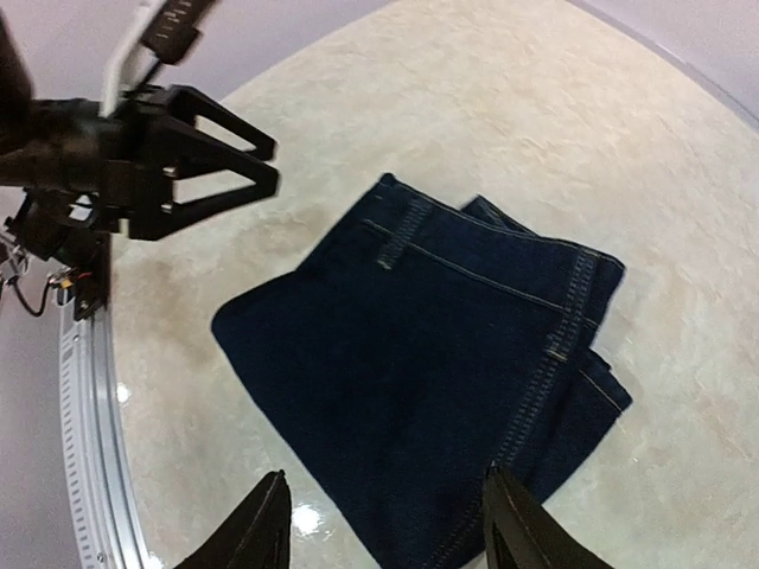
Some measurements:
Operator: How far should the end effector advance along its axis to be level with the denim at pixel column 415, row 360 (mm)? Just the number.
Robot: 146
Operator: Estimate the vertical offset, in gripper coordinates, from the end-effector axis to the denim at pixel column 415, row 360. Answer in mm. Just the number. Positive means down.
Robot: 64
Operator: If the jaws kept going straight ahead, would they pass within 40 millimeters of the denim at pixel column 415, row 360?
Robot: No.
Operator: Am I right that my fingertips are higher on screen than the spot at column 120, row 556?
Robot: Yes.
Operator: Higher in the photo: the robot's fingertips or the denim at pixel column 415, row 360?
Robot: The denim at pixel column 415, row 360.
